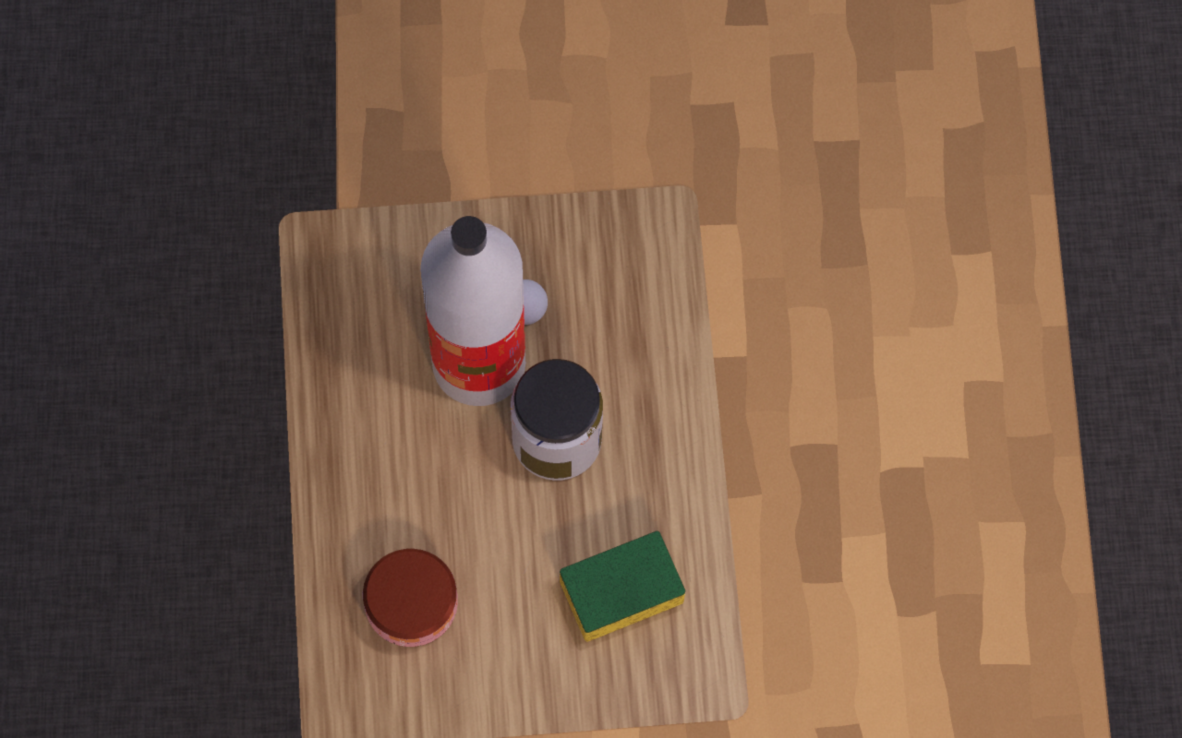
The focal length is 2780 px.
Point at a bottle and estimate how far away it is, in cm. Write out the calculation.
Pixel: (475, 311)
Opposite edges: (426, 312), (523, 309)
Size in pixels = sqrt((523 - 426)**2 + (312 - 309)**2) = 97 px
Actual size ~ 8.5 cm
Depth = focal length * actual size / size in pixels = 2780 * 8.5 / 97 = 243.6 cm
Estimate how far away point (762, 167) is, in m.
2.691
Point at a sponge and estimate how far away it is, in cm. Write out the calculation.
Pixel: (621, 586)
Opposite edges: (570, 606), (673, 565)
Size in pixels = sqrt((673 - 570)**2 + (606 - 565)**2) = 111 px
Actual size ~ 10.0 cm
Depth = focal length * actual size / size in pixels = 2780 * 10.0 / 111 = 250.5 cm
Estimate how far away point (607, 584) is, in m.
2.503
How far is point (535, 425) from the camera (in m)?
2.473
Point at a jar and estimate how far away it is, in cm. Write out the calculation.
Pixel: (557, 419)
Opposite edges: (512, 419), (602, 419)
Size in pixels = 602 - 512 = 90 px
Actual size ~ 8.1 cm
Depth = focal length * actual size / size in pixels = 2780 * 8.1 / 90 = 250.2 cm
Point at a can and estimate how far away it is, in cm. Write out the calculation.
Pixel: (410, 597)
Opposite edges: (410, 549), (410, 646)
Size in pixels = 646 - 549 = 97 px
Actual size ~ 8.8 cm
Depth = focal length * actual size / size in pixels = 2780 * 8.8 / 97 = 252.2 cm
